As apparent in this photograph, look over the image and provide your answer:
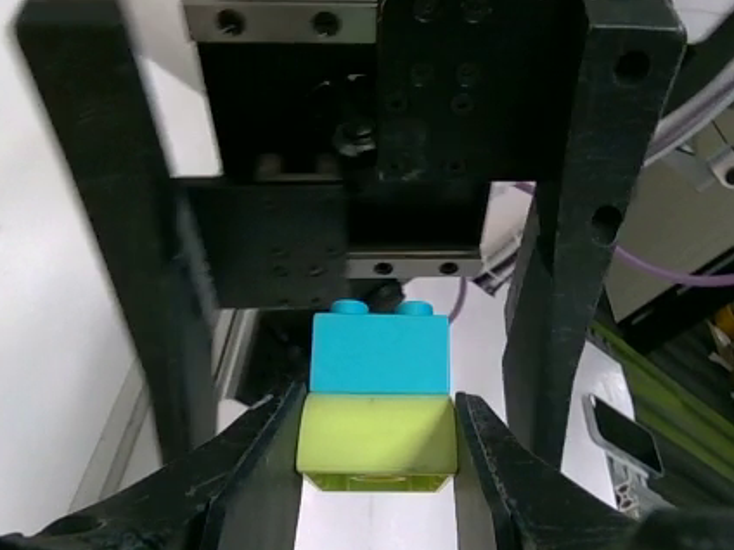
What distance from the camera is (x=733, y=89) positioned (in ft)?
2.226

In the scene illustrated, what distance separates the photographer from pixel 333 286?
202mm

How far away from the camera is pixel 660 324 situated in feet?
12.686

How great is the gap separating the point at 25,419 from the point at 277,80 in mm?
331

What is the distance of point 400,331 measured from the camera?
6.18 inches

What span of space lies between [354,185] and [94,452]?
0.316m

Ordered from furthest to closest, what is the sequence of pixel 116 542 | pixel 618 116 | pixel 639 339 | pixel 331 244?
pixel 639 339
pixel 331 244
pixel 618 116
pixel 116 542

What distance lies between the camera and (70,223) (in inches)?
20.54

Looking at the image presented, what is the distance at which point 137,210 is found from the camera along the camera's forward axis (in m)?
0.147

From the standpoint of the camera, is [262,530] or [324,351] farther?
[324,351]

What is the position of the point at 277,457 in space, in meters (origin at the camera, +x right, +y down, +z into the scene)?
(-0.015, 0.031, 0.114)

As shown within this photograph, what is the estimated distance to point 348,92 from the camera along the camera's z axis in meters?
0.168

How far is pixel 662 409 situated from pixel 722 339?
1.608 metres

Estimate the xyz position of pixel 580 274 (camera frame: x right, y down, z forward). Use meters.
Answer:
(0.049, 0.000, 0.154)

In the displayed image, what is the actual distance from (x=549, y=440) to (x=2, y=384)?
1.193 ft

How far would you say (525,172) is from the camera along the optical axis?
6.70 inches

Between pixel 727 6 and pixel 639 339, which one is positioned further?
pixel 639 339

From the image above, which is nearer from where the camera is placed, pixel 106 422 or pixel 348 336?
pixel 348 336

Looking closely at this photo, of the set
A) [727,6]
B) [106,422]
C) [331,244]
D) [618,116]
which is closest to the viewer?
[618,116]

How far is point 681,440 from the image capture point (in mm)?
3517

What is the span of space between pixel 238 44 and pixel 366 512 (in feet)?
1.457

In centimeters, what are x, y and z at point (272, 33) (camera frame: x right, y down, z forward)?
(-2.0, -5.2, 15.3)

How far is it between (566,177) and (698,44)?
0.343m
